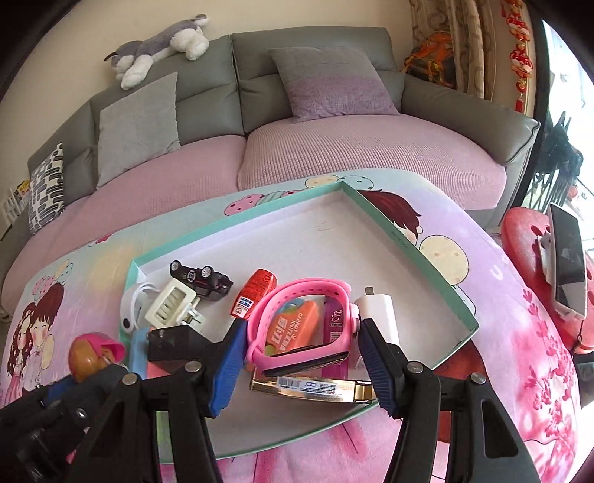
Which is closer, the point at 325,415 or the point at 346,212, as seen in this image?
the point at 325,415

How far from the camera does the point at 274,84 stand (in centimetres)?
68.4

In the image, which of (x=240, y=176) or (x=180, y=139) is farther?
(x=180, y=139)

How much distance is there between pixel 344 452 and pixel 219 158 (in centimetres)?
64.2

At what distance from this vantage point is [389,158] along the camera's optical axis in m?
0.431

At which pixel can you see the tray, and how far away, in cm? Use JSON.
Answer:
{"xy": [405, 242], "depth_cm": 20.1}

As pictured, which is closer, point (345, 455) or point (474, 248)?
point (345, 455)

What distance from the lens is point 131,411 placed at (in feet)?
0.152

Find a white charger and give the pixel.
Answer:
(379, 320)

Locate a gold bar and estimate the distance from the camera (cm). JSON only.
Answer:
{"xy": [312, 386], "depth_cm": 12.1}

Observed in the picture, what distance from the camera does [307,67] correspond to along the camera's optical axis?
590 millimetres

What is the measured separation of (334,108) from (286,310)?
737 mm

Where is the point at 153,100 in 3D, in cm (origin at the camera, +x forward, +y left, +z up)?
(56.8, 56.4, 61.8)

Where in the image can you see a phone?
[566, 260]

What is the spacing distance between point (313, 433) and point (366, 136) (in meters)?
0.577

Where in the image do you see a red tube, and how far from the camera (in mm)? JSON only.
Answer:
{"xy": [254, 292], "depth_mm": 190}

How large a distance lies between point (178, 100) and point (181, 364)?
1014 mm

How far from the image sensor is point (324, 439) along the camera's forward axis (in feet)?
0.403

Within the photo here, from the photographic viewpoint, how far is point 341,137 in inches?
19.00

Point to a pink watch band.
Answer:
(297, 320)

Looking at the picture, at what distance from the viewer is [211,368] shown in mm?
75

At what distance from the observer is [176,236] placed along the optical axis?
295 mm

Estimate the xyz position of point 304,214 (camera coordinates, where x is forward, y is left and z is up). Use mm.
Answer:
(279, -4, 59)
